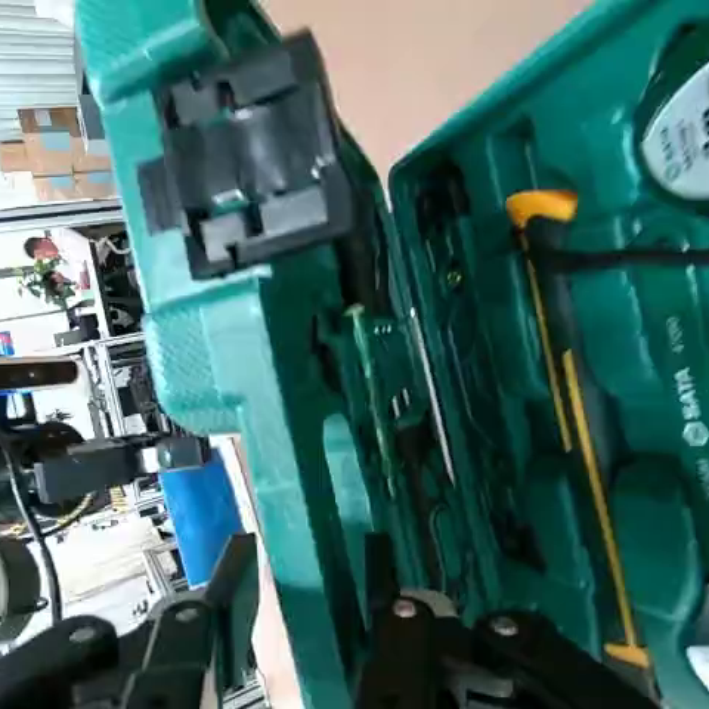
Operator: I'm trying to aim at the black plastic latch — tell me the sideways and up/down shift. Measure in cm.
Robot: 1.1 left / 9.6 up
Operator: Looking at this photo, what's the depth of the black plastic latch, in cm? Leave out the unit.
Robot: 11.9
